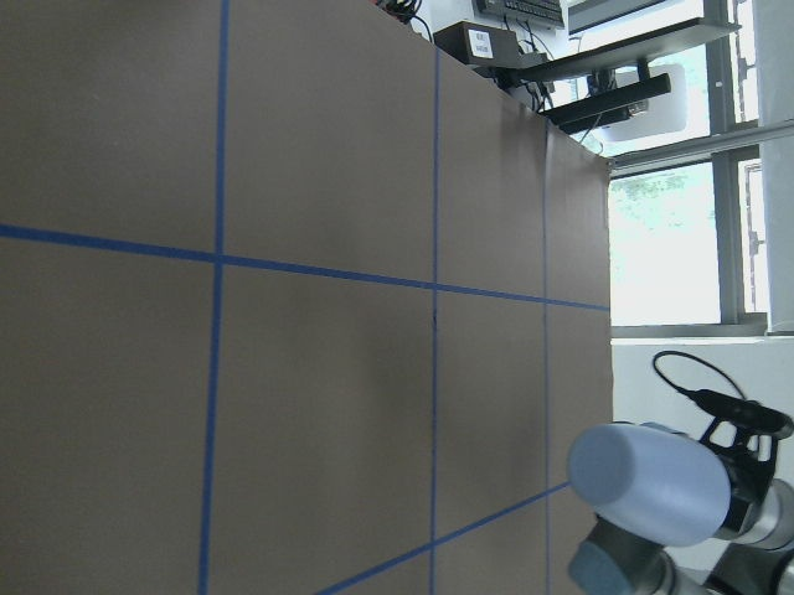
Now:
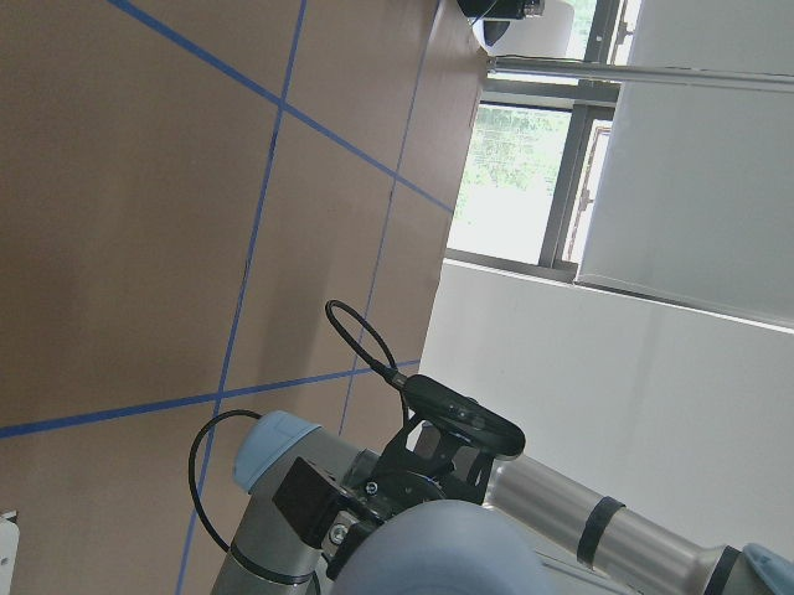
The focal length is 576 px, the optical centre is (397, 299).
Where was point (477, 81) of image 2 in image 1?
[600, 184]
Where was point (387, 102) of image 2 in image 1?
[521, 242]
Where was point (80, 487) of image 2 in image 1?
out of view
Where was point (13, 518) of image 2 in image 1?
out of view
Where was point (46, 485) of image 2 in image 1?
out of view
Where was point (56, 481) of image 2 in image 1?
out of view
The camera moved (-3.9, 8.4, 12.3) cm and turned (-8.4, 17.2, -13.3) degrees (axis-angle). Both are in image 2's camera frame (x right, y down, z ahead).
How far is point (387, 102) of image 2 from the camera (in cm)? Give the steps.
Match in image 1: (521, 242)
Lens distortion: small
Without the rotation = (521, 242) rotated by (8.4, -17.2, 13.3) degrees = (368, 168)
Shift in y = 168 - 102 = 66 px
Pixels from centre = 168 - 299 = -131 px
Depth = (focal length * move down - pixels from centre * move ahead) / shift = (576 * 8.4 - (-131) * 12.3) / 66 = (4838.4 - (-1611.3)) / 66 = 6449.7 / 66 = 97.7 cm
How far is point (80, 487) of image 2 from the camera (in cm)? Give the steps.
Match in image 1: out of view, so can't triangulate
Depth by eye ≈ 59.2 cm
